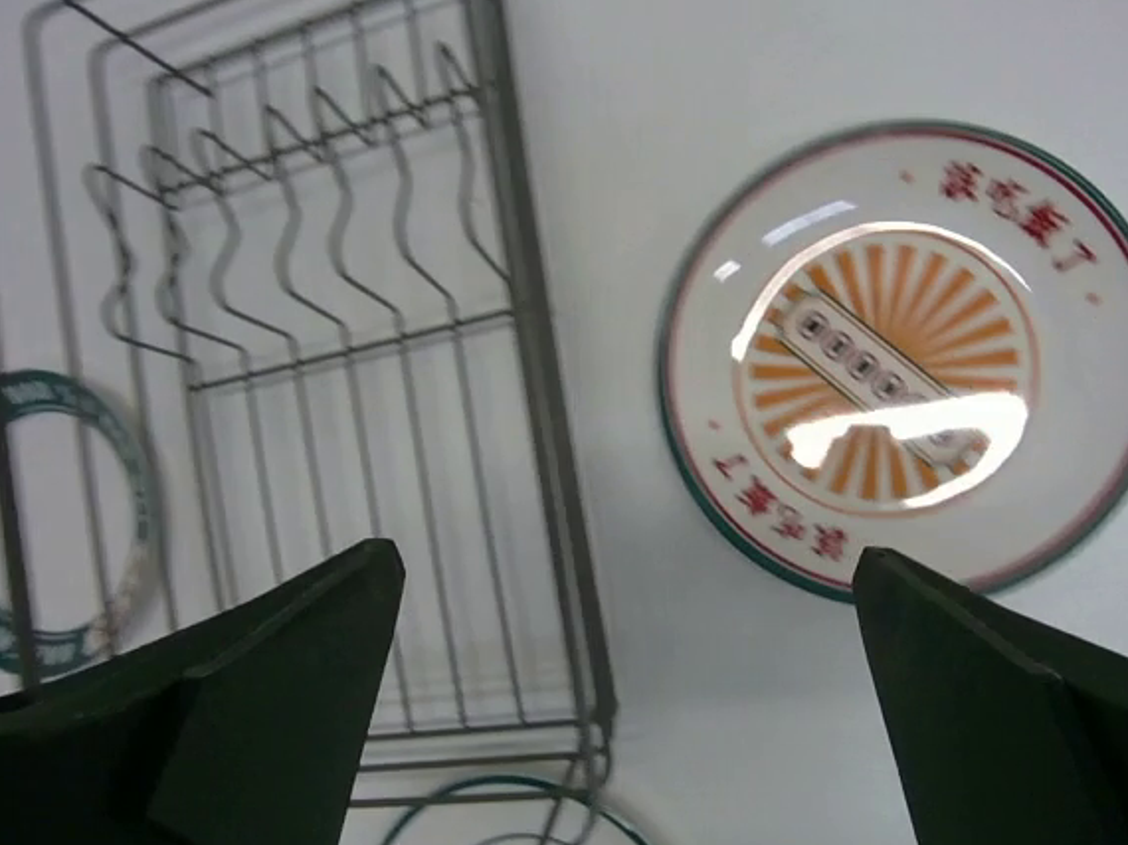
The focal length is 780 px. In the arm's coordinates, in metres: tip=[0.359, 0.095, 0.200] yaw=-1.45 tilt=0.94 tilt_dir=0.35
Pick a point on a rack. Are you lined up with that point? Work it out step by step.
Rack: at (311, 309)
Where the gripper would land if lowered straight down: (765, 522)
Offset right in the picture ≈ -0.237 m
Offset up in the picture ≈ 0.112 m
Picture right, in the arm's axes = (cos(yaw), sin(yaw)) = (cos(-1.45), sin(-1.45)) = (0.121, -0.993)
Picture up, in the arm's axes = (-sin(yaw), cos(yaw)) = (0.993, 0.121)
Move = offset right × picture right + offset up × picture up = -0.237 × (0.121, -0.993) + 0.112 × (0.993, 0.121) = (0.083, 0.249) m
New position = tip + move = (0.359, 0.095) + (0.083, 0.249) = (0.442, 0.344) m
Length of the move = √(0.083² + 0.249²) = 0.262 m
Lined up (within 0.02 m)? 0.262 ≥ 0.02, so no
